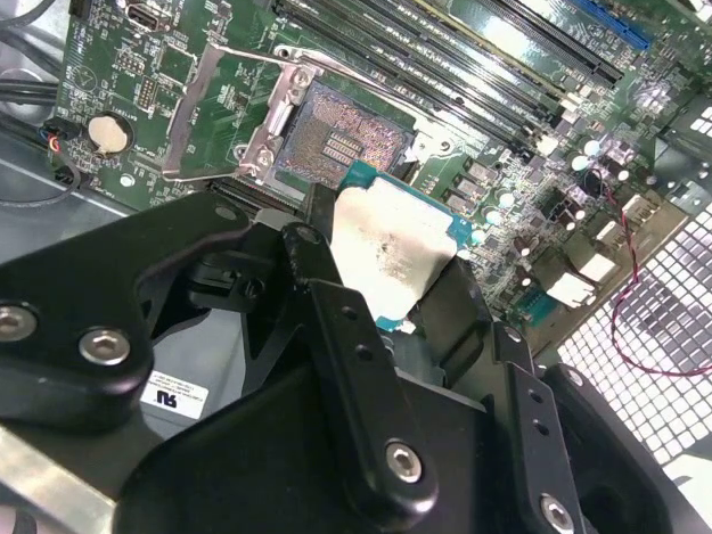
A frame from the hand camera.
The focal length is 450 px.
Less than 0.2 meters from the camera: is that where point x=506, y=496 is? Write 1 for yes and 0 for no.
1
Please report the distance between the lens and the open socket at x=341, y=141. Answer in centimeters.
23.9 centimeters
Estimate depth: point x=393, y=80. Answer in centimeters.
22.2 centimeters
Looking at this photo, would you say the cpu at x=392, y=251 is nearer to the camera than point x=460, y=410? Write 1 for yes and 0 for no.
0
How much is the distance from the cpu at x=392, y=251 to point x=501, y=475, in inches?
3.1 inches
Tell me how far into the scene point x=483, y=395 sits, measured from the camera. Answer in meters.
0.100 meters
